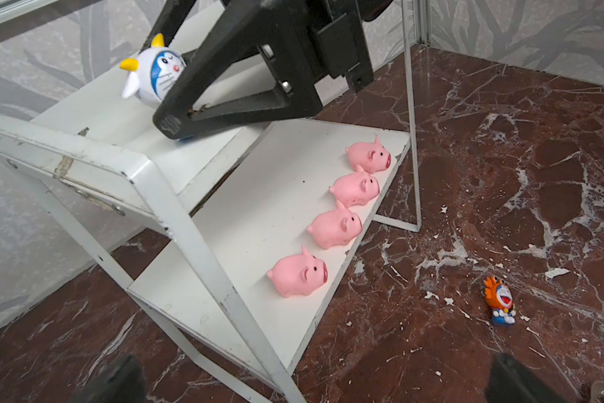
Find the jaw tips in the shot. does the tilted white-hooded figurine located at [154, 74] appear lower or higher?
Higher.
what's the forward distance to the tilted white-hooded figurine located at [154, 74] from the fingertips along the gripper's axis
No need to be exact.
11 centimeters.
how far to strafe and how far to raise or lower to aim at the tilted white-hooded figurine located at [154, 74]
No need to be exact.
7 centimeters left / 5 centimeters up.
